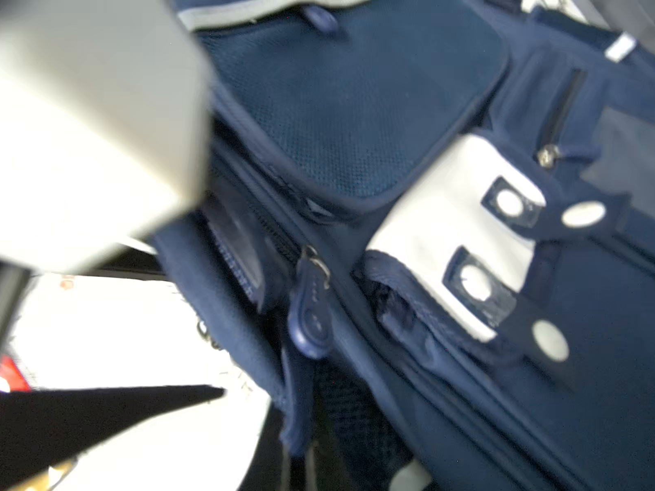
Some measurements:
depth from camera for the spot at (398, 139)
4.7in
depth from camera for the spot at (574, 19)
9.4in
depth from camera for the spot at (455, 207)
4.8in
